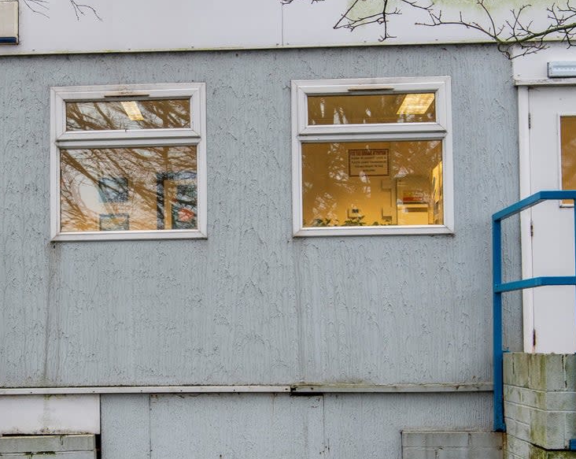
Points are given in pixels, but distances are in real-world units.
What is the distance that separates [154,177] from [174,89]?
69cm

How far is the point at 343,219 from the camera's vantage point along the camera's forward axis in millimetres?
6338

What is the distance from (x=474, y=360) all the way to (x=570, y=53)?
2425 mm

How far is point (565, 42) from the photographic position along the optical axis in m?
6.41

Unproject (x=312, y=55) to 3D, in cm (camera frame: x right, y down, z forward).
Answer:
(18, -133, 645)

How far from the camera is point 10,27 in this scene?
6.39 metres

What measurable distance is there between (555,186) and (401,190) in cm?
114

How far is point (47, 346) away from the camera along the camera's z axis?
619 cm

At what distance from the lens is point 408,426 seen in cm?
610

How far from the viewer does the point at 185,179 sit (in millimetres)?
6406

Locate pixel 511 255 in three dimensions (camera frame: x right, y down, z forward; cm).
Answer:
(168, 20, 627)

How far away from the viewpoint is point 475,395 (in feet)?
20.1

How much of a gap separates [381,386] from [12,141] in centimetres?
340

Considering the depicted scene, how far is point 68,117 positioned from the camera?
21.2ft

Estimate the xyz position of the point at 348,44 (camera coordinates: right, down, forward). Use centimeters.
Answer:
(46, -140, 642)

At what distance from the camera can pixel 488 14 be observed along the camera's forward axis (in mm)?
6325

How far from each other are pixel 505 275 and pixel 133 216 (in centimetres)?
287

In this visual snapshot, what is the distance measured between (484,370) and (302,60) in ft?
8.93
